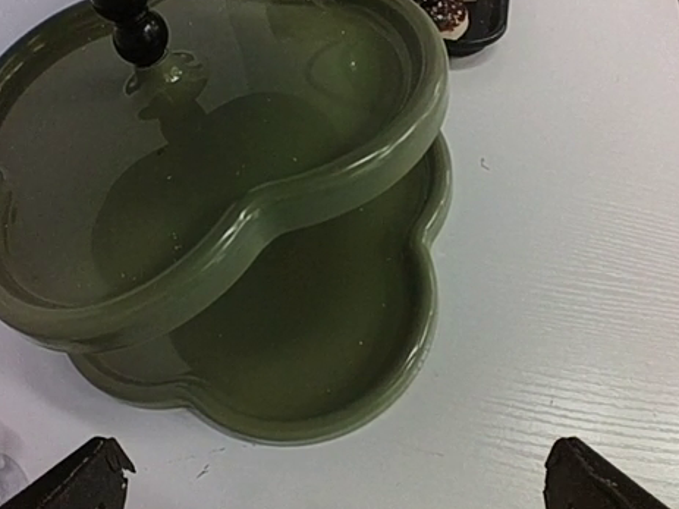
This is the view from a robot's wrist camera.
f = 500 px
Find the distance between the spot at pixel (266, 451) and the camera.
254 mm
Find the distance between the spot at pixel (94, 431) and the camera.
272 mm
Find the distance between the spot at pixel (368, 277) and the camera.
285 mm
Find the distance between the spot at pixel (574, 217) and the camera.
288 mm
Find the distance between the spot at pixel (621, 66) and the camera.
339 mm
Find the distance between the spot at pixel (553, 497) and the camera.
93 mm
